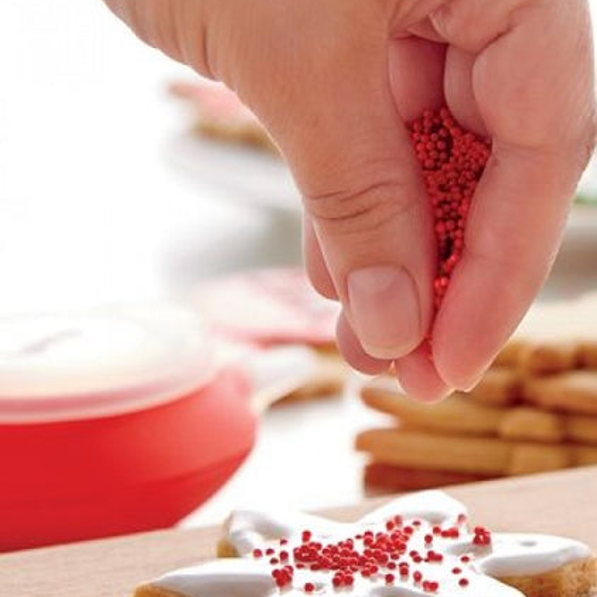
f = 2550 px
Question: Does the red sprinkle cluster on cookie @ column 368, row 555 lie farther from the camera than the stack of cookie @ column 575, row 392?
1) No
2) Yes
Answer: 1

Question: Does the white icing @ column 364, row 593 lie farther from the camera than the spot at column 53, row 470?
1) Yes
2) No
Answer: 2

Question: Does the spot at column 402, row 246 lie farther from the camera than the spot at column 228, row 300?
1) Yes
2) No
Answer: 2

